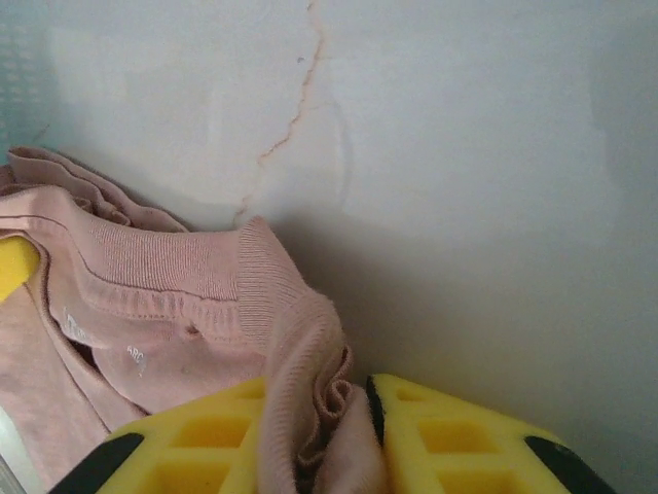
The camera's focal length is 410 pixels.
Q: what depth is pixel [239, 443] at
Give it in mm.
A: Somewhere near 69 mm.
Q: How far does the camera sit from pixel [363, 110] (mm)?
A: 77 mm from the camera.
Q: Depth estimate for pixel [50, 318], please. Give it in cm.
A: Close to 17.1 cm.
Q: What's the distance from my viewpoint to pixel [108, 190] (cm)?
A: Maybe 14.3 cm.
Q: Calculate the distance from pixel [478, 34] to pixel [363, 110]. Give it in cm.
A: Close to 2.3 cm.
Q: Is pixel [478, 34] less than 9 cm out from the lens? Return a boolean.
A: true
